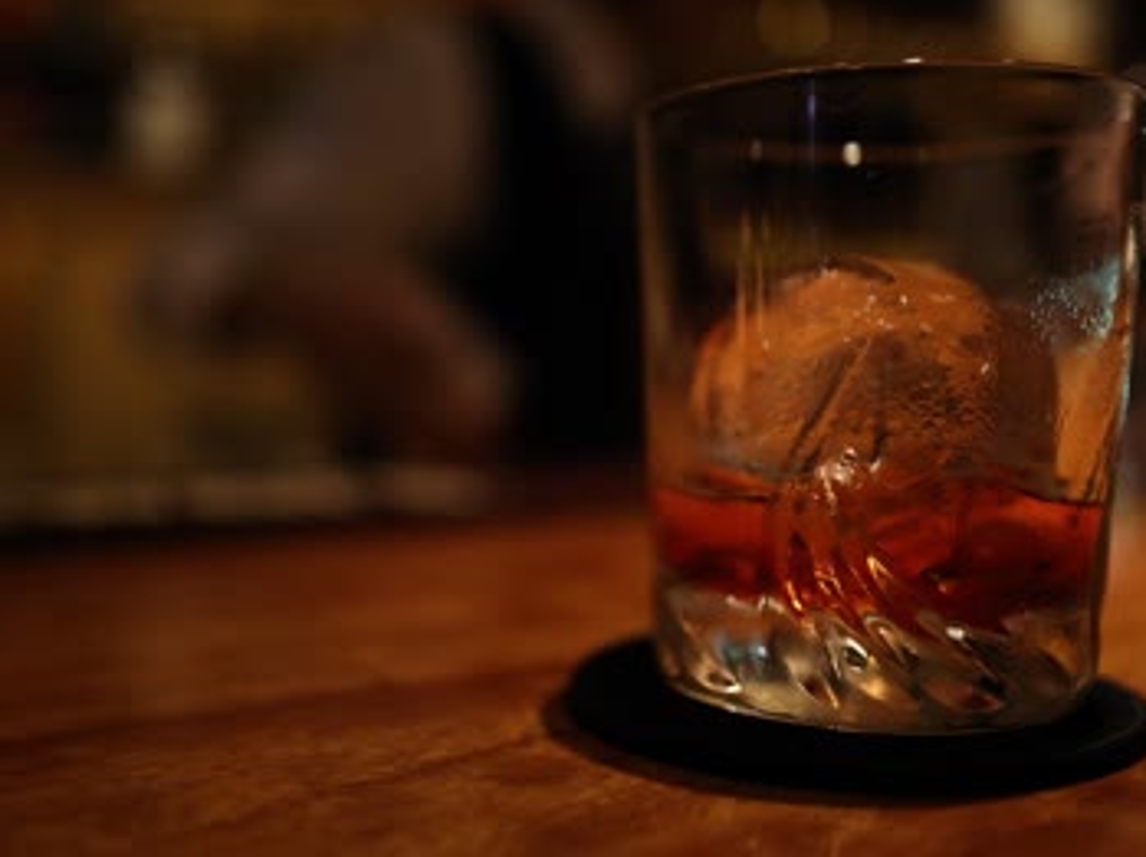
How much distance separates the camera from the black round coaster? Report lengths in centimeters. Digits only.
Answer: 29.2
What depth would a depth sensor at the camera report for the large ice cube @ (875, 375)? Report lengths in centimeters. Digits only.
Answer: 31.5
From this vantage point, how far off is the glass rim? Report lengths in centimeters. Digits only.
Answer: 31.5
